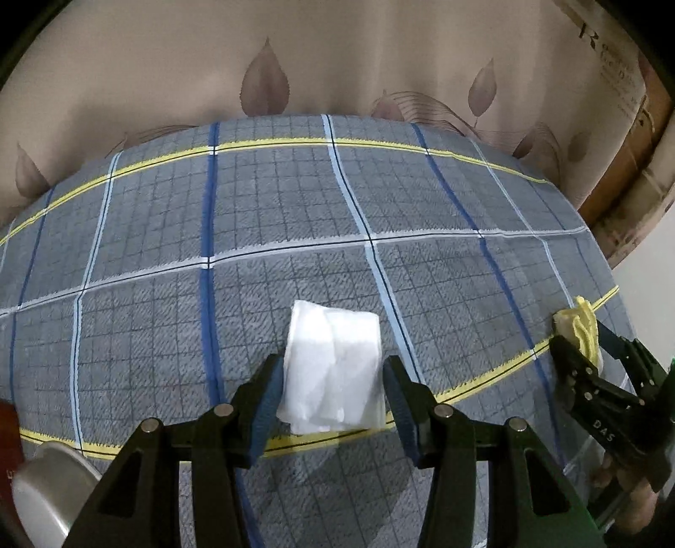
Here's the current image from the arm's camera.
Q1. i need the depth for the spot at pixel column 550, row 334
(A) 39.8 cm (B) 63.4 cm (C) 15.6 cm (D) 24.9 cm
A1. C

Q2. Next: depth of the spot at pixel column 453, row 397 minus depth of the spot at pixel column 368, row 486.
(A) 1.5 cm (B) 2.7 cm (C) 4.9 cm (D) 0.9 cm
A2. B

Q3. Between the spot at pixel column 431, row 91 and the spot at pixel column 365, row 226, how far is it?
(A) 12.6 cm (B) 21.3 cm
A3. B

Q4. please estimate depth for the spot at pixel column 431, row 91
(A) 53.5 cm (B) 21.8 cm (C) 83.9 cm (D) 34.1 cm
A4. B

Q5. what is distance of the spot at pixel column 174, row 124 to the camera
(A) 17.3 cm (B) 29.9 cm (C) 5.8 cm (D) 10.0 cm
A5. A

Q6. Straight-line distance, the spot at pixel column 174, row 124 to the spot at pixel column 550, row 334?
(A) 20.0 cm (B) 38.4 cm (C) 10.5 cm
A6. B

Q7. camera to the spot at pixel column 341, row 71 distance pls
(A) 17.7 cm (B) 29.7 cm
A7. A

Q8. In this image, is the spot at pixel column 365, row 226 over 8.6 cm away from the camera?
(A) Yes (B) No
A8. A

